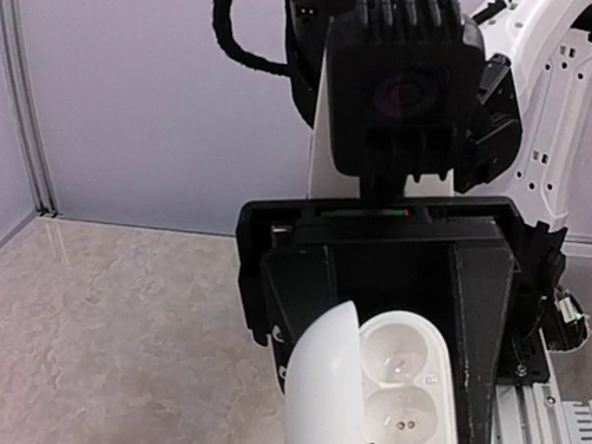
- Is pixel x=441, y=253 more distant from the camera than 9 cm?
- Yep
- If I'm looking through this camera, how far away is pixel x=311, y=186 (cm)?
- About 17.7 cm
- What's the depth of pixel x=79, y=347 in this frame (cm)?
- About 51.6 cm
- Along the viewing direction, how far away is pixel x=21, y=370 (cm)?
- About 47.9 cm
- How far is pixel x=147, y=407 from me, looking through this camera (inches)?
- About 17.5 in
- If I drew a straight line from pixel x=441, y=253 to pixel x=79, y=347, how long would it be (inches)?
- About 19.4 in
